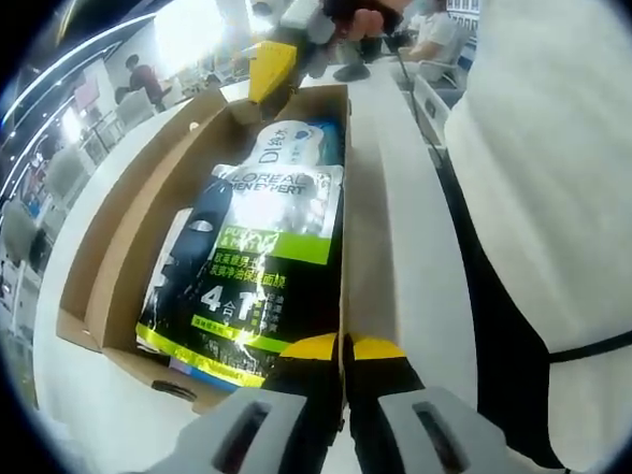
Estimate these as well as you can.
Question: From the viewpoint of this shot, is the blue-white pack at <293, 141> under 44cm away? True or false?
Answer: True

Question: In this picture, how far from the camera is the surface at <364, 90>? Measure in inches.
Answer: 15.6in

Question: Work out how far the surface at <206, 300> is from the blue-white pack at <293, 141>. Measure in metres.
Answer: 0.153m

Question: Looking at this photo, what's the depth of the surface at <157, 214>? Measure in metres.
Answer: 0.149m

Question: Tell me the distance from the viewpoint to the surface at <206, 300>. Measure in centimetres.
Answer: 12.0cm

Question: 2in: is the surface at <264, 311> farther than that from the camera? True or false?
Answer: True

